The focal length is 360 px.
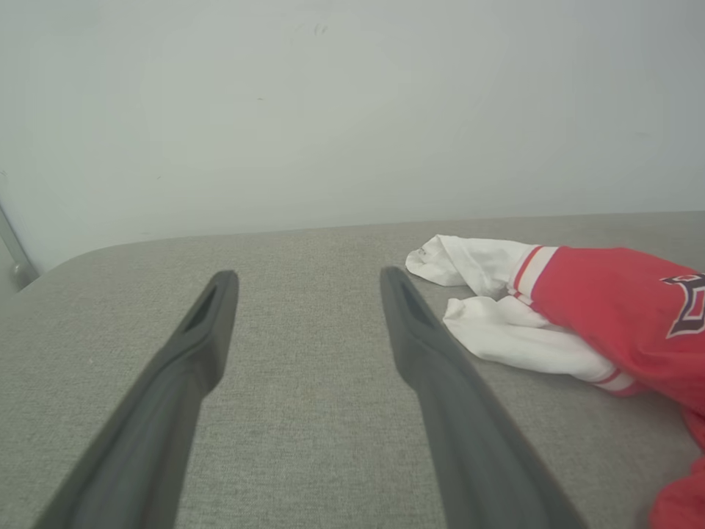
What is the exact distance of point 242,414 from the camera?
9.19 inches

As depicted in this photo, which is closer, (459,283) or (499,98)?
(459,283)

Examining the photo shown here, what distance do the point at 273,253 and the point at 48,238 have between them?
59.2 centimetres

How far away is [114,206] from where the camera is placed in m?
0.654

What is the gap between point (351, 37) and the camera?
53.8cm

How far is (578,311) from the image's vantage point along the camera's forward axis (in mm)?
241

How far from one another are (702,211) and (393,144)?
44.9cm

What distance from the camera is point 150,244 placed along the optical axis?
485 mm

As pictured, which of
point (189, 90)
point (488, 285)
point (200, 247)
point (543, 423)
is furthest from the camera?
point (189, 90)

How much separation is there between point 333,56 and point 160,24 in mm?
274

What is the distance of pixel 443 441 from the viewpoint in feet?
0.220

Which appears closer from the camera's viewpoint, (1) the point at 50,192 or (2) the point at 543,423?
(2) the point at 543,423

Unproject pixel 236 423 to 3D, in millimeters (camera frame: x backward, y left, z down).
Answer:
(-228, 75, 103)

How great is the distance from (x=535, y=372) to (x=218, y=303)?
0.241 metres

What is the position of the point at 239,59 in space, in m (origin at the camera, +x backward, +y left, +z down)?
(-0.544, 0.178, -0.326)

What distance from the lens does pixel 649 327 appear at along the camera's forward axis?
0.216m

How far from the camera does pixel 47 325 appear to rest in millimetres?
327

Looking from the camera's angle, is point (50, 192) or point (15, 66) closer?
point (15, 66)

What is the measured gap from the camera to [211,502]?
192 millimetres

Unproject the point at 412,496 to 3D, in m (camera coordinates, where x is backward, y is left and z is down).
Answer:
(-0.194, -0.032, 0.123)

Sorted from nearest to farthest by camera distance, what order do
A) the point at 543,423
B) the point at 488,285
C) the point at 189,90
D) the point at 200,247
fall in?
the point at 543,423 → the point at 488,285 → the point at 200,247 → the point at 189,90

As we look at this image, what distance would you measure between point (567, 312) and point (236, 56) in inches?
22.41

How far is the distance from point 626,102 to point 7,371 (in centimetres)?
89.5
